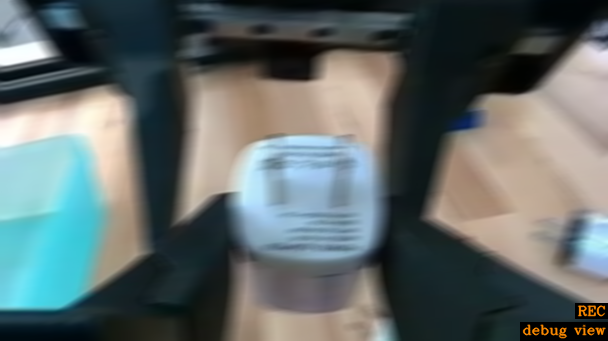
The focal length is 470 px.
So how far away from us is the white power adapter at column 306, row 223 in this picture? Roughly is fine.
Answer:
About 9 cm.
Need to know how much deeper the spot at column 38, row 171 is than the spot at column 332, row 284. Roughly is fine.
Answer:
About 28 cm.
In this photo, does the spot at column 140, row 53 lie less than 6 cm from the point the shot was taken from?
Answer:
No.
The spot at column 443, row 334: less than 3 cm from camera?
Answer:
No.
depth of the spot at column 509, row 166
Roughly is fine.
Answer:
About 37 cm.
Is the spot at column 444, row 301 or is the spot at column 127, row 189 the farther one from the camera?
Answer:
The spot at column 127, row 189.
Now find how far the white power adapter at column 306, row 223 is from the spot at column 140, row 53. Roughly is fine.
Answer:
About 7 cm.
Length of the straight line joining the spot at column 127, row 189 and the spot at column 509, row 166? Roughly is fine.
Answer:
About 31 cm.
